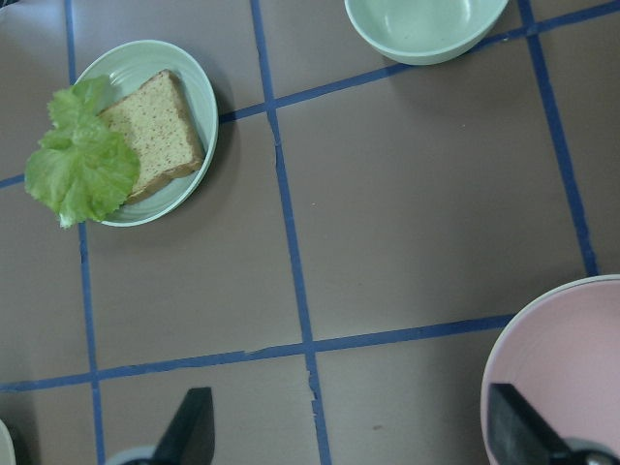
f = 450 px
How far from the camera would you say the surface at column 571, row 180 is? [mm] Leave out the unit.

361

How far from the camera would you say the surface at column 205, row 142 is? [mm] Leave out the unit.

457

How far from the camera would you say the surface at column 101, row 269 is? [mm] Leave out the unit.

489

